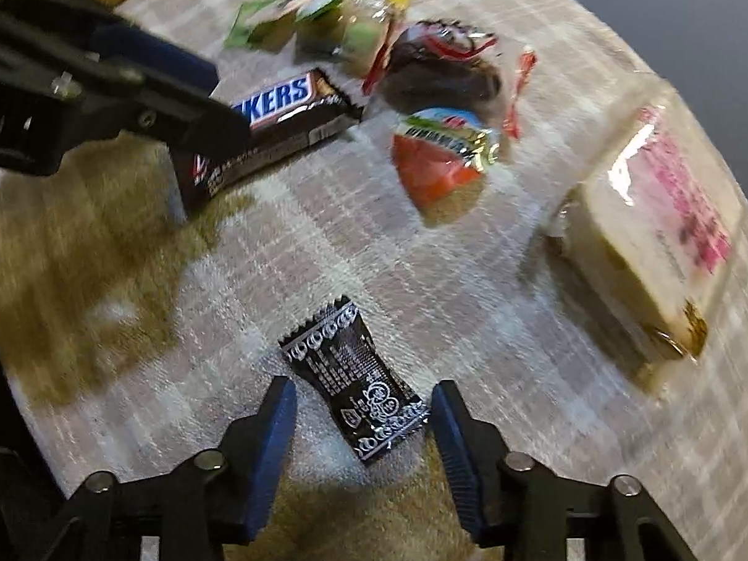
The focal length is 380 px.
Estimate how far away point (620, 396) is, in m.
0.125
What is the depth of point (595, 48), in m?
0.161
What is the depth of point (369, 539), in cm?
11.5
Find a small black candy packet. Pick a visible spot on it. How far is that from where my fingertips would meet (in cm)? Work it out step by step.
Where the fingertips would meet: pixel (362, 397), depth: about 12.9 cm
Small black candy packet: pixel (333, 351), depth: about 12.3 cm
Forward = object depth - fingertip depth = 12.3 - 12.9 = -0.6 cm
Right of the fingertips: about -0.9 cm
Down from the fingertips: about -1.7 cm
Total distance = sqrt(forward^2 + right^2 + down^2) = sqrt((-0.6)^2 + (-0.9)^2 + (-1.7)^2) = 2.0 cm
